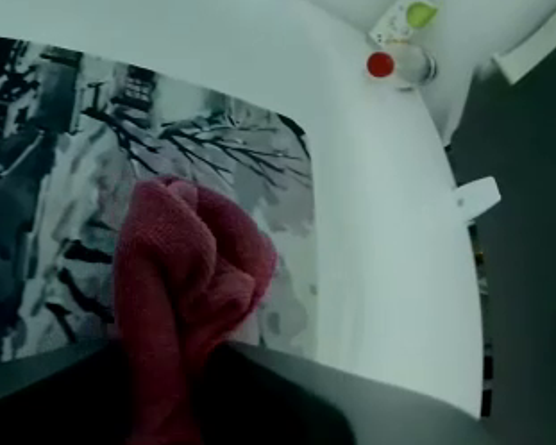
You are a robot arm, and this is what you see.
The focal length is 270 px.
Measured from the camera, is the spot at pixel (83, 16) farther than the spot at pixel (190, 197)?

yep

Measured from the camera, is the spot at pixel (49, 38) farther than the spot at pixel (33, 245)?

yep

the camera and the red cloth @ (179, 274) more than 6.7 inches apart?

nope

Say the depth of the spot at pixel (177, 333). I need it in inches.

3.3

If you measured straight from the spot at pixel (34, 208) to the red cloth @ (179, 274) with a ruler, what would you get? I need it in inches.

3.6

